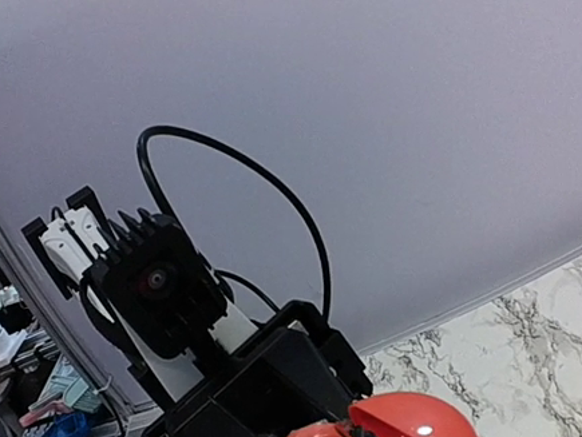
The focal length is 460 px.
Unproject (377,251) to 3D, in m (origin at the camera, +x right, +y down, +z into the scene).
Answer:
(0.125, 0.048, 0.655)

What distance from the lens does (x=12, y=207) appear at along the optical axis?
0.585 meters

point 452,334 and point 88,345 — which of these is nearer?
point 452,334

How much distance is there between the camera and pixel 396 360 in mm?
611

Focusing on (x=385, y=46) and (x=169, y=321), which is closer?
(x=169, y=321)

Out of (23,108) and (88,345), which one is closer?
(23,108)

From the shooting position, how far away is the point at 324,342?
206mm

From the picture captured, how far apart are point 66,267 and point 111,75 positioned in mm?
250

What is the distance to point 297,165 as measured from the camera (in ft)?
1.966

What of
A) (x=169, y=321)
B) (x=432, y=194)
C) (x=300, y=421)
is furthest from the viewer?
(x=432, y=194)

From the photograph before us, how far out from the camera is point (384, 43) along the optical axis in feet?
1.806

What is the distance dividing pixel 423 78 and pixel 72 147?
472 mm

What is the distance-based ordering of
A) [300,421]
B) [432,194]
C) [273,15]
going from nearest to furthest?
[300,421]
[273,15]
[432,194]

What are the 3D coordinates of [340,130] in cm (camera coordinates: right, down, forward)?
(6.4, -11.4, 58.8)

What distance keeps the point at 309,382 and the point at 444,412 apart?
0.209ft

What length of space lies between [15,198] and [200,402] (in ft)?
1.802

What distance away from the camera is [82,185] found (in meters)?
0.582

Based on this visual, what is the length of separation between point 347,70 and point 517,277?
0.439 meters

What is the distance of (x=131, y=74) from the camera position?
537mm

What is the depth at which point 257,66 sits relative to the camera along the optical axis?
1.799ft

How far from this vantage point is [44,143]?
1.830 feet

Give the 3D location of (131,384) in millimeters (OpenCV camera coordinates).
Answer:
(-269, 277, 713)

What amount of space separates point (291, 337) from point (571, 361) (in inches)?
17.98
